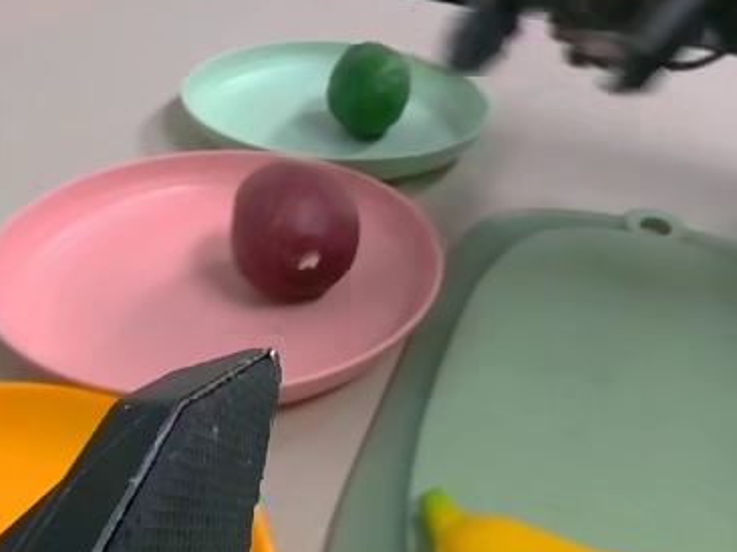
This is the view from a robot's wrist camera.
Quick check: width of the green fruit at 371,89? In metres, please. 0.050 metres.
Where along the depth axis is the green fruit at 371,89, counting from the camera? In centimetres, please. 49.0 centimetres.
